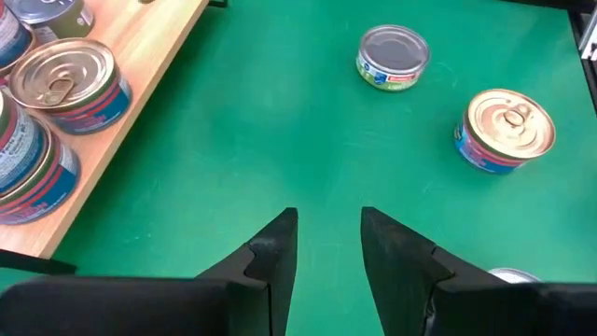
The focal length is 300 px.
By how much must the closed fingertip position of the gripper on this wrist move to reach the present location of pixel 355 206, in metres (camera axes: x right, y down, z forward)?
(0.045, 0.017, 0.192)

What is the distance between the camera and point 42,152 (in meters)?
0.224

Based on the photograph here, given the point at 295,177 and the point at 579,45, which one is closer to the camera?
the point at 295,177

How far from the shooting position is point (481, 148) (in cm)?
30.0

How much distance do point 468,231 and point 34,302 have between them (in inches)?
12.82

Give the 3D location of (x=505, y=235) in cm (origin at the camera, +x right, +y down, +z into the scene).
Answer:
(19.8, 6.3, 29.1)

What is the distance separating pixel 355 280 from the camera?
0.883 ft

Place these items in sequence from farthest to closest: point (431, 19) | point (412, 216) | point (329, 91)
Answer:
point (431, 19) > point (329, 91) > point (412, 216)

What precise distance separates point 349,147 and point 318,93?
0.084m

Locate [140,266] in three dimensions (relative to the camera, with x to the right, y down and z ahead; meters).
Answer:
(-0.145, 0.086, 0.271)

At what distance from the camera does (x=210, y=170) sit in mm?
318

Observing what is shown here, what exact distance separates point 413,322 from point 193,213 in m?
0.262

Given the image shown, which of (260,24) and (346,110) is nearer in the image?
(346,110)

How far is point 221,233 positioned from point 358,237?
130 millimetres

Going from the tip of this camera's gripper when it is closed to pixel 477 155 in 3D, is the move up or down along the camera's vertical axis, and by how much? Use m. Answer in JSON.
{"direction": "up", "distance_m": 0.035}

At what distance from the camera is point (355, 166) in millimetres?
323

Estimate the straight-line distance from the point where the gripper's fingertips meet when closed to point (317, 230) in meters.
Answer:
0.185

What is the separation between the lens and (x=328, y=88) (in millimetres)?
375

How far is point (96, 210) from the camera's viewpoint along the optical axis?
29.5cm

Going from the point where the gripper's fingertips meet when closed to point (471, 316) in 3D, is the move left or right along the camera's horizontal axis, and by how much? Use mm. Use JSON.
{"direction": "right", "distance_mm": 18}

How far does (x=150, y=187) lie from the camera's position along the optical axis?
30.7 centimetres

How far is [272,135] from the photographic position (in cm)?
34.0

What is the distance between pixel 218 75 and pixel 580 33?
51.9 cm

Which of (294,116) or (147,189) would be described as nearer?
(147,189)

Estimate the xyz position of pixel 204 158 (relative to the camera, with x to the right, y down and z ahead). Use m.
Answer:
(-0.103, -0.013, 0.324)

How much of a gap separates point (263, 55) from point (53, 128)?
0.245 metres

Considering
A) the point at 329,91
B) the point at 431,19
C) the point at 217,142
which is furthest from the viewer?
the point at 431,19
